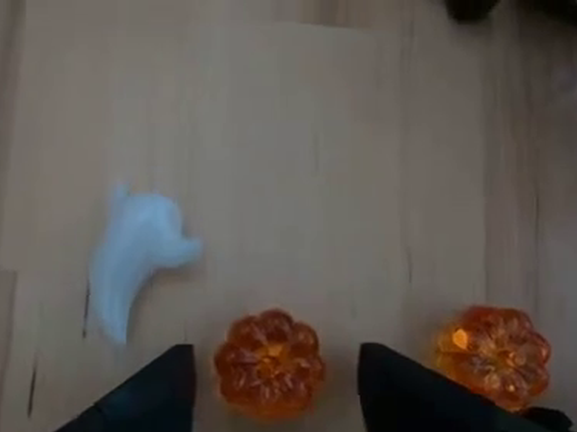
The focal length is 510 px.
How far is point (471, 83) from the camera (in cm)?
12.4
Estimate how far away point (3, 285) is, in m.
0.107
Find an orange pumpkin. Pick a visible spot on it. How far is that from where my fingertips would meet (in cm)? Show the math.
Where the fingertips would meet: pixel (275, 363), depth ~ 10.9 cm
Orange pumpkin: pixel (270, 365), depth ~ 9.9 cm
Ahead = object depth - fingertip depth = 9.9 - 10.9 = -1.0 cm
Right of the fingertips ~ -0.2 cm
Down from the fingertips ~ -0.1 cm
Straight-line distance = sqrt(ahead**2 + right**2 + down**2) = sqrt((-1.0)**2 + (-0.2)**2 + (-0.1)**2) = 1.0 cm
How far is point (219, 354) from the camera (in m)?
0.105
